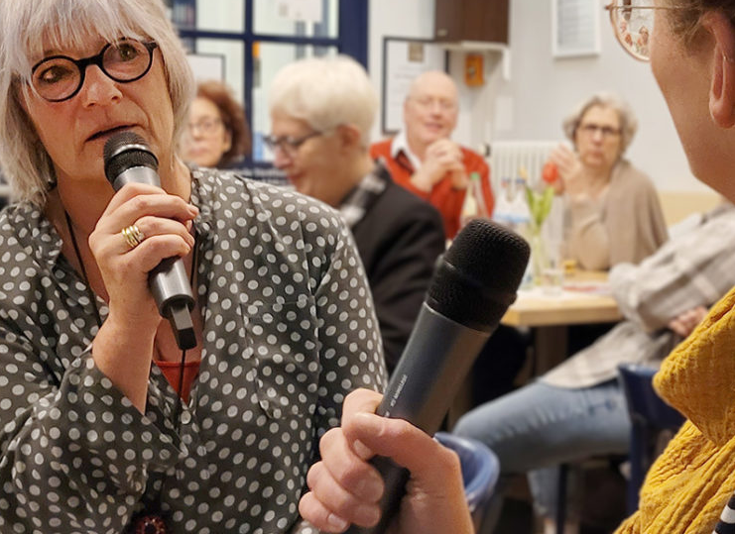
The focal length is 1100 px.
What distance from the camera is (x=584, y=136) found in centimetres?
473

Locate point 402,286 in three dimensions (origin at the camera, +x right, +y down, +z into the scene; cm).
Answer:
(8, 5, 255)

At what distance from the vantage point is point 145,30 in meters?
1.26

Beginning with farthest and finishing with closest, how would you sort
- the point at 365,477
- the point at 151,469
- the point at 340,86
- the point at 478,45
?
1. the point at 478,45
2. the point at 340,86
3. the point at 151,469
4. the point at 365,477

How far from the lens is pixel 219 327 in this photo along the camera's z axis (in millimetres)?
1257

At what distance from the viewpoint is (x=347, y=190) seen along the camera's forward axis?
274cm

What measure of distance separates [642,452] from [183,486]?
1691mm

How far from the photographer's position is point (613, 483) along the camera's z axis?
3791 millimetres

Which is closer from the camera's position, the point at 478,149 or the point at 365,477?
the point at 365,477

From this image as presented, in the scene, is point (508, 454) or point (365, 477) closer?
point (365, 477)

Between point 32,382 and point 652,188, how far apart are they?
11.5 ft

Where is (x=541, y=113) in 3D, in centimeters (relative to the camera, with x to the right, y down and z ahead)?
(104, -92, 652)

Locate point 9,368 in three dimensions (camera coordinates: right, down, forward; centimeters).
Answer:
(-39, 11, 118)

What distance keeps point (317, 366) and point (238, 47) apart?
4881 mm

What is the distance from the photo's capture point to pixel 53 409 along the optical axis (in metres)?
1.11

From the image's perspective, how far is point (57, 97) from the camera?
1210 mm

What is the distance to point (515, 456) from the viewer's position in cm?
314

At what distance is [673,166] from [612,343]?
2.72 metres

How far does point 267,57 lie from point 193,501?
5.02 metres

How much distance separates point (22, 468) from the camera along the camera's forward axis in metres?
1.12

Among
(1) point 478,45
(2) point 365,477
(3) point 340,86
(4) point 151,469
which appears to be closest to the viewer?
(2) point 365,477

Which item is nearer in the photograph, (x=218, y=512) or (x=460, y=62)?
(x=218, y=512)

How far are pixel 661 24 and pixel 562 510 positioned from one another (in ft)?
8.29
